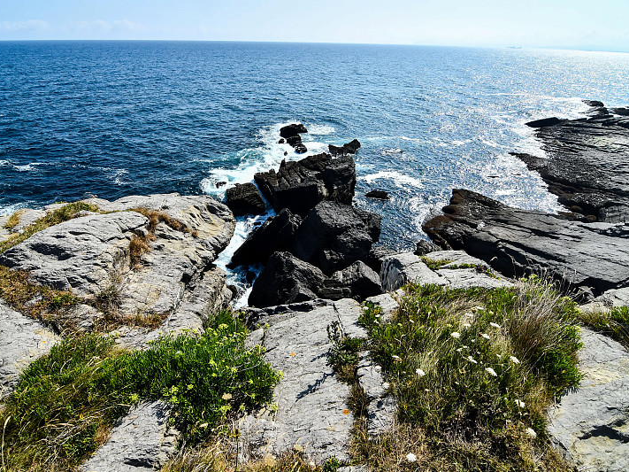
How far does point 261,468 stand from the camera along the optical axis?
15.6 feet

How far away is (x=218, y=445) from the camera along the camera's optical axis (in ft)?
16.3

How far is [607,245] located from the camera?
19798 millimetres

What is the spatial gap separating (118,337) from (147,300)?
230 cm

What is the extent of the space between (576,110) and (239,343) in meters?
86.3

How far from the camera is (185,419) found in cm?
542

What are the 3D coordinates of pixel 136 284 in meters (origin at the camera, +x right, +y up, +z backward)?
(-6.44, -1.76, -11.50)

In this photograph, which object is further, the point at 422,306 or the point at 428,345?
the point at 422,306

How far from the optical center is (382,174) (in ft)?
117

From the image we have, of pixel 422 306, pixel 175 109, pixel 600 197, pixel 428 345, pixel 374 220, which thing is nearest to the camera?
pixel 428 345

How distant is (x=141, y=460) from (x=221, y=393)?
145 centimetres

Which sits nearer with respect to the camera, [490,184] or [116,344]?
[116,344]

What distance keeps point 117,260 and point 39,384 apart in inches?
251

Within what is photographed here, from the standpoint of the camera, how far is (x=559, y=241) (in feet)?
69.8

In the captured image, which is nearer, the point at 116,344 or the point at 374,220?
the point at 116,344

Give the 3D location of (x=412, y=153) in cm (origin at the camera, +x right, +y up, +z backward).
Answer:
(1256, 1054, -4087)

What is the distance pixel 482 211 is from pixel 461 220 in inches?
117

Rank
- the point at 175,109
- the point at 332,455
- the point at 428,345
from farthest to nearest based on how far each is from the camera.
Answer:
1. the point at 175,109
2. the point at 428,345
3. the point at 332,455

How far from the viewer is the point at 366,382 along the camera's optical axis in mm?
6180

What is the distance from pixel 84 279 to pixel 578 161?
49.0 m

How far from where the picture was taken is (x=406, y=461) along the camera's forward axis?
473 cm

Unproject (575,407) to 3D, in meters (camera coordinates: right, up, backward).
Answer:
(4.43, -2.91, -5.45)

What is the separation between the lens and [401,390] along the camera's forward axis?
5715 millimetres
